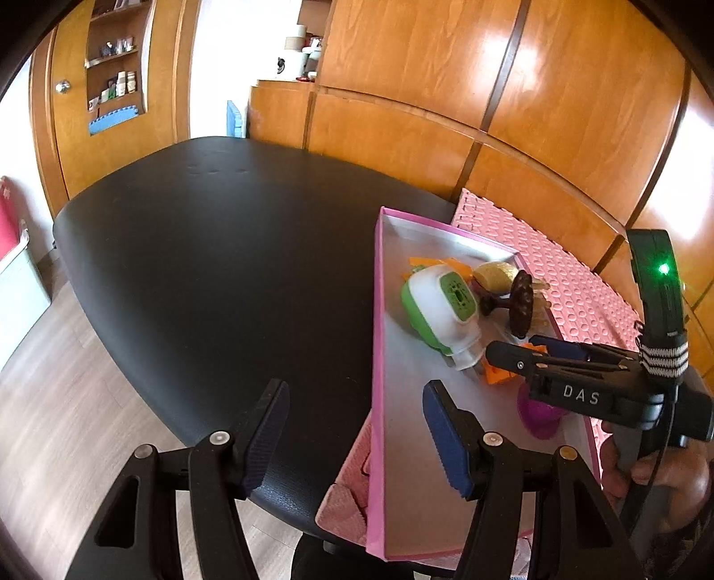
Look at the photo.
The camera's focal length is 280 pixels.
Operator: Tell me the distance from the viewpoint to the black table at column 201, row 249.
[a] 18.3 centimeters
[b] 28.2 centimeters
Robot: b
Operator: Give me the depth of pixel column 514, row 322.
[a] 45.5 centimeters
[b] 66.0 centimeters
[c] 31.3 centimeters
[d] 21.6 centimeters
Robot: d
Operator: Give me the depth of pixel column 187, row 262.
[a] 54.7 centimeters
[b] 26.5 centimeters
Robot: b
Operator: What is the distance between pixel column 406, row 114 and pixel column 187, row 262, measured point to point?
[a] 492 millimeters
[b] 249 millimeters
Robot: a
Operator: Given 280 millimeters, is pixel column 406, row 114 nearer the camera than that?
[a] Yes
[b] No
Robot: b
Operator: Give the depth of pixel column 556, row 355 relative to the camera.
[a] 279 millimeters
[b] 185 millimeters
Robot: b
